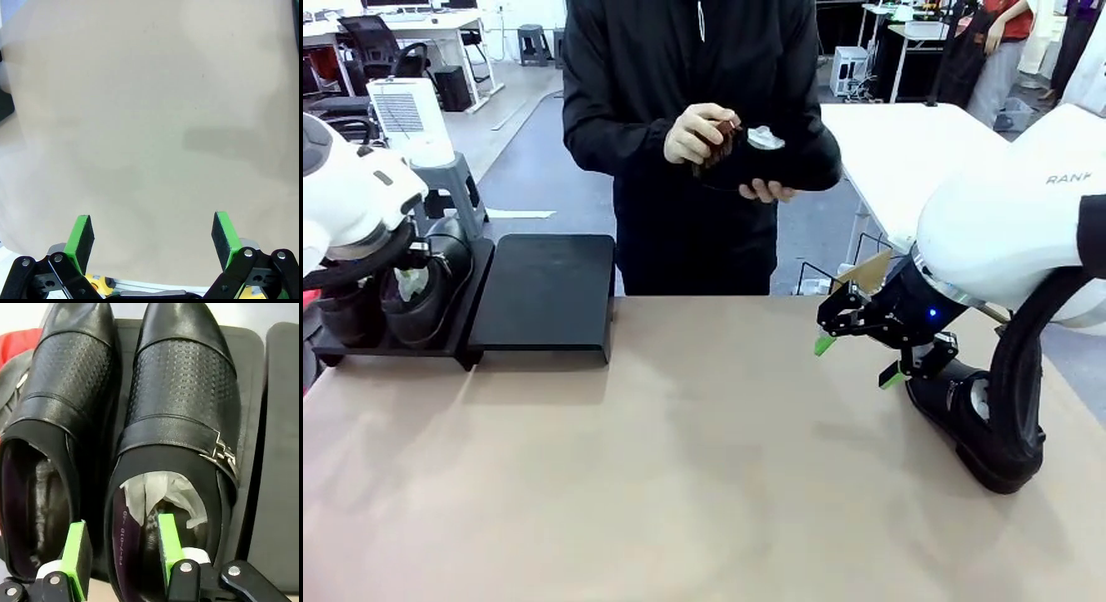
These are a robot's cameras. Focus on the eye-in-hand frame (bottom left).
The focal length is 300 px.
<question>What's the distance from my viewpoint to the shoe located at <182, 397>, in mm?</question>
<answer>Approximately 190 mm.</answer>
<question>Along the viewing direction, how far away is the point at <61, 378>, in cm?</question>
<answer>Estimated at 20.5 cm.</answer>
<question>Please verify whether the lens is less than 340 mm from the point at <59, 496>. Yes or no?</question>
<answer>yes</answer>
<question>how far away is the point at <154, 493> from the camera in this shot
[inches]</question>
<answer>Approximately 7.7 in.</answer>
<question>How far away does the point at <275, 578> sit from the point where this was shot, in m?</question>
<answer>Depth: 0.239 m.</answer>
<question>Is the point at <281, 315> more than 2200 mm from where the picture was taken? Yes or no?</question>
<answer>no</answer>
